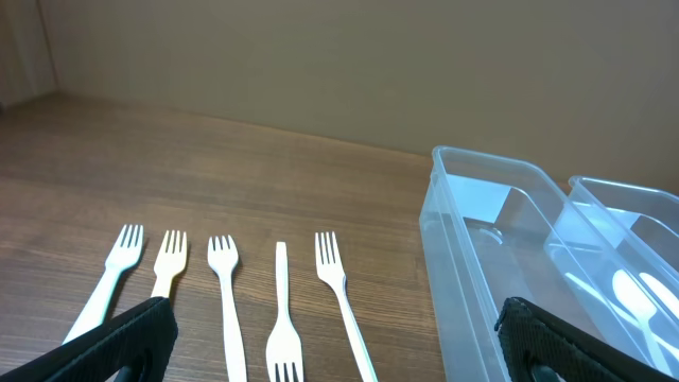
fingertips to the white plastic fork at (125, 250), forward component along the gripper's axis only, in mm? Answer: 190 mm along the approach axis.
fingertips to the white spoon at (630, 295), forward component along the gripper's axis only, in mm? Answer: 146 mm along the approach axis.
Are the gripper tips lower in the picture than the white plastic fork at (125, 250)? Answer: Yes.
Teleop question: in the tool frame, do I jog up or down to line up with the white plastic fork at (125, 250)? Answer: To aim directly at the white plastic fork at (125, 250), the end effector must shift, in its own frame, down.
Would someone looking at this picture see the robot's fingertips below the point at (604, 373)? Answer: No.
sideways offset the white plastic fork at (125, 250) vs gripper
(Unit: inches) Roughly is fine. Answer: Roughly 8 in left for the white plastic fork at (125, 250).
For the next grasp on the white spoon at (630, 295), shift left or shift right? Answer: The white spoon at (630, 295)? right.
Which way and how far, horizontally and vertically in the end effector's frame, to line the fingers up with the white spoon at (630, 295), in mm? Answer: To center the white spoon at (630, 295) on the tool axis, the gripper moves 241 mm right and 129 mm down.
